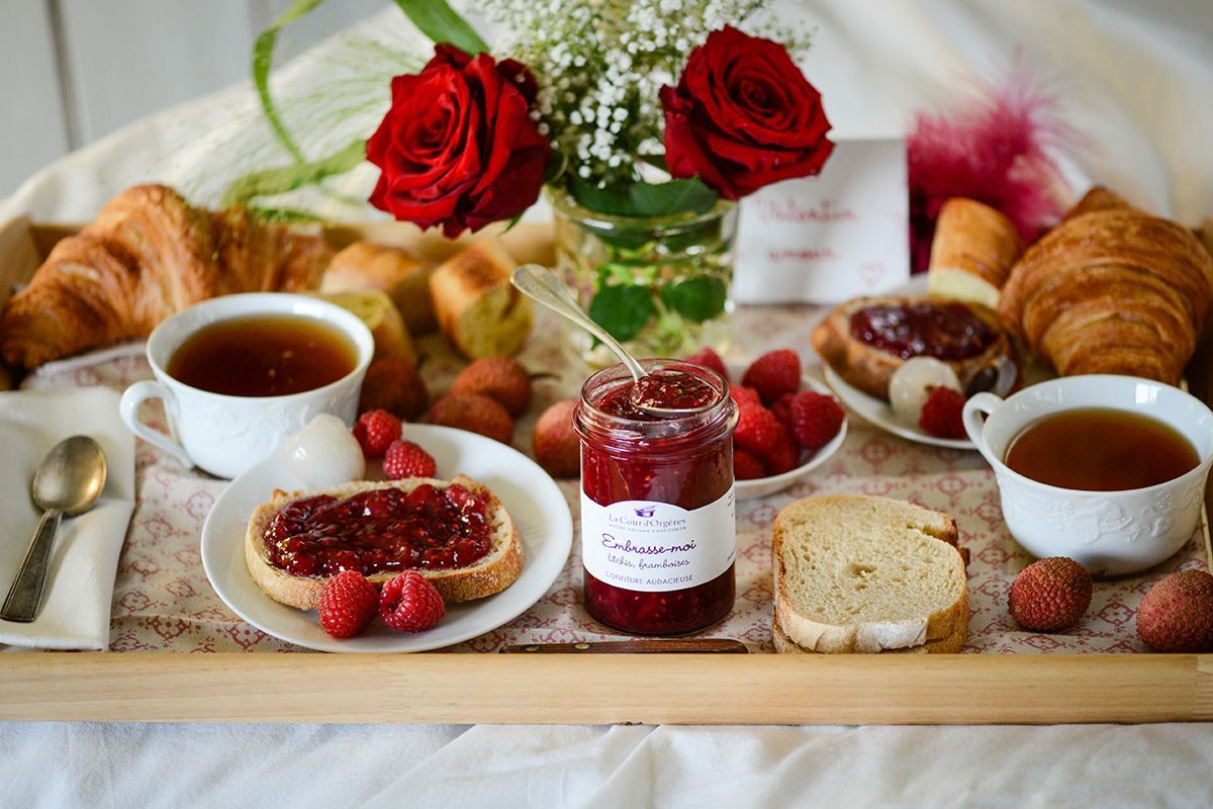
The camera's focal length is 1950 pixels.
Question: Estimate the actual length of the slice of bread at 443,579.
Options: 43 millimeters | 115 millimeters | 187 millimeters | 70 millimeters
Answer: 115 millimeters

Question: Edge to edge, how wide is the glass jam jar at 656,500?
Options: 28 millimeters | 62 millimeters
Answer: 62 millimeters

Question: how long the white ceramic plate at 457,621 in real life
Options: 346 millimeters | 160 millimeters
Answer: 160 millimeters

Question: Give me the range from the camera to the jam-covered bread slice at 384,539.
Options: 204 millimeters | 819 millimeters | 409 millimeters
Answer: 819 millimeters

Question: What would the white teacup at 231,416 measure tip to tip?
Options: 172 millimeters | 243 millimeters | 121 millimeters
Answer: 121 millimeters

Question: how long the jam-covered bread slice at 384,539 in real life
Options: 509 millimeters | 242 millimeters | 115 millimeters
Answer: 115 millimeters

